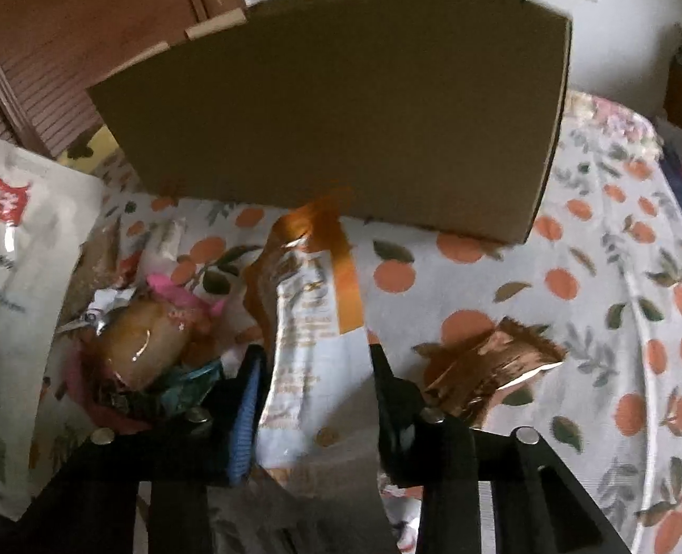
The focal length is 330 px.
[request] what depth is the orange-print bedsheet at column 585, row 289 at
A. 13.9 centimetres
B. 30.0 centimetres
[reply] A.
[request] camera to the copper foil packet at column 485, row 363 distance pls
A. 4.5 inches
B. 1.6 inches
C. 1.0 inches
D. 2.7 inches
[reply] A.
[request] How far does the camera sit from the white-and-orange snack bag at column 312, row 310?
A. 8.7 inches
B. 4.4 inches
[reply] B.
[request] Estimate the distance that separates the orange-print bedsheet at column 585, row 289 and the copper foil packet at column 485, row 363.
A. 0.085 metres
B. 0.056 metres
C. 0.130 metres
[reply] A.
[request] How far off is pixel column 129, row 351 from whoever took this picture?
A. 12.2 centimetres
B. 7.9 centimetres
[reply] A.
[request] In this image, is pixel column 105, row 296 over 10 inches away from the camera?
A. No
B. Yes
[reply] A.
